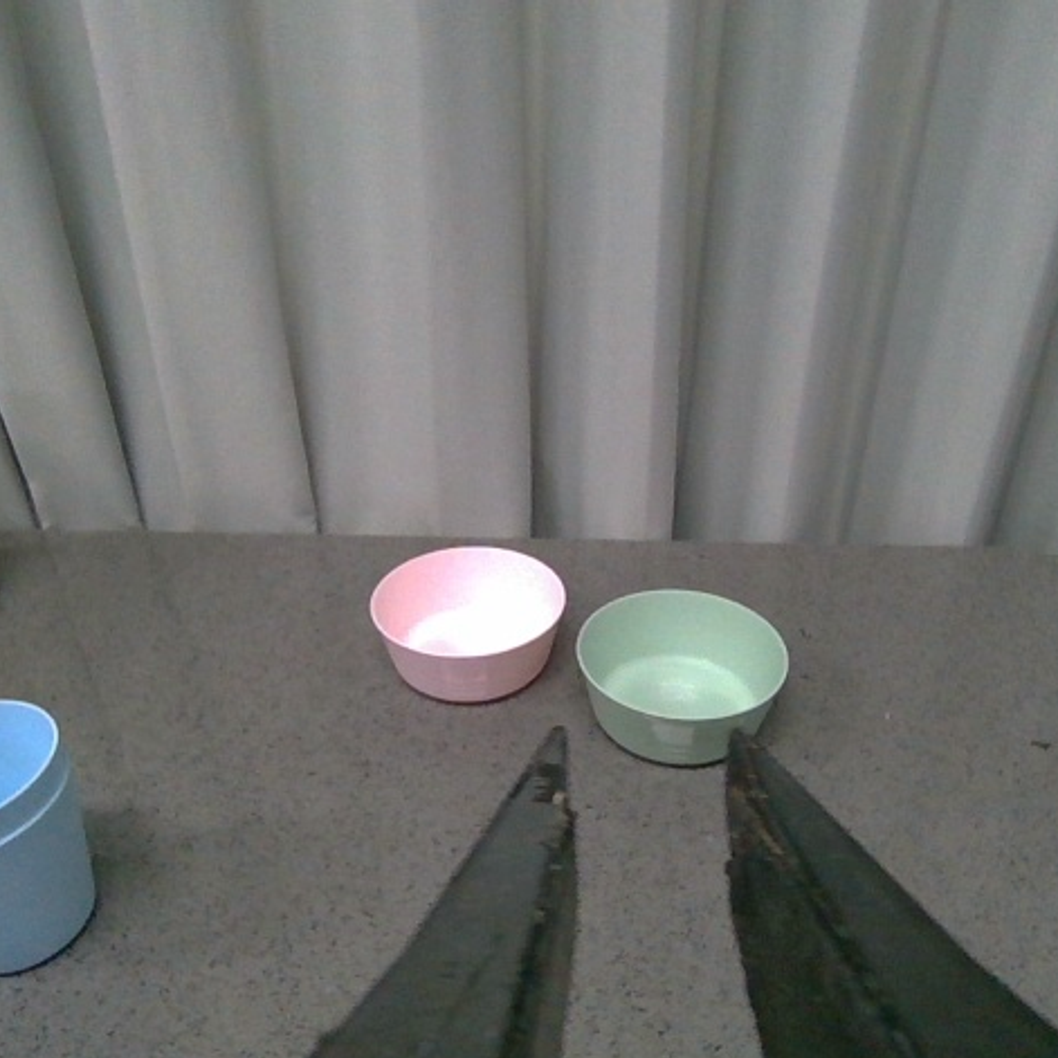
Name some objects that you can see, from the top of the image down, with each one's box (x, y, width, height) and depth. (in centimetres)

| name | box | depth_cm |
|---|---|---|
| pink bowl | [371, 546, 195, 157] | 61.1 |
| light green bowl | [577, 591, 211, 175] | 56.1 |

